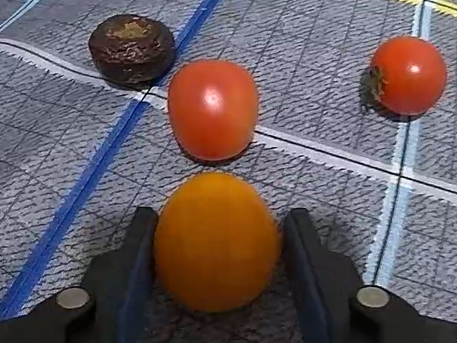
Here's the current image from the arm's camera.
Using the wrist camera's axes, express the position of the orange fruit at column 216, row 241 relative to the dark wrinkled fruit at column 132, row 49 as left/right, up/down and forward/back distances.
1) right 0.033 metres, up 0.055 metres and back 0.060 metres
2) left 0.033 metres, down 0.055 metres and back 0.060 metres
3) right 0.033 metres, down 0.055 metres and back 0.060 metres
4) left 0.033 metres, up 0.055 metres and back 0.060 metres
3)

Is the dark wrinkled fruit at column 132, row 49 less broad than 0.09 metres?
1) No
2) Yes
2)

